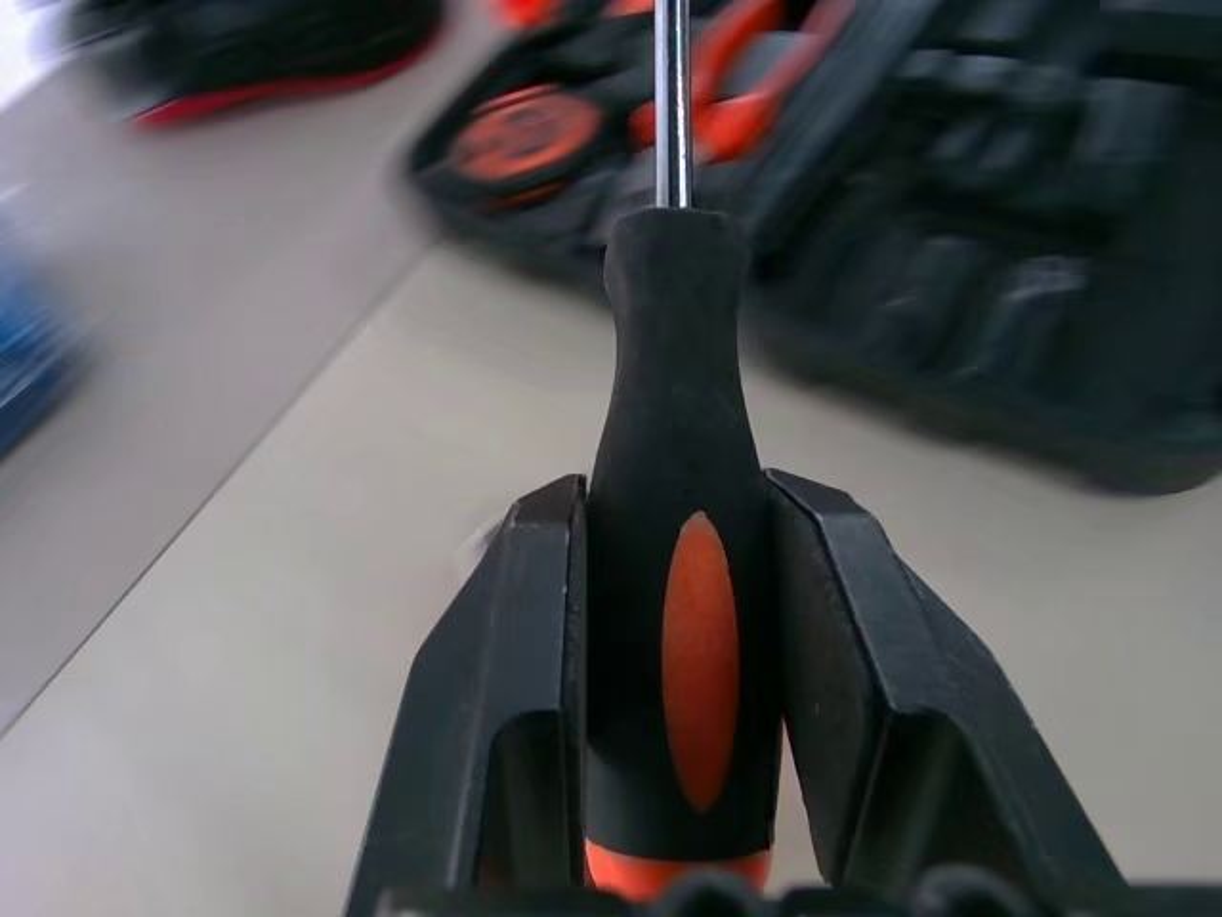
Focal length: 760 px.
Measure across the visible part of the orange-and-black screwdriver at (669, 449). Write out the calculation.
Real size ≈ 1.8 cm
Edges: (599, 449), (755, 451)
Size in the image = √((755 - 599)² + (451 - 449)²) = 156 px
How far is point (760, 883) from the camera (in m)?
0.08
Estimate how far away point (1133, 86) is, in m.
0.23
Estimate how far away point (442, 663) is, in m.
0.06
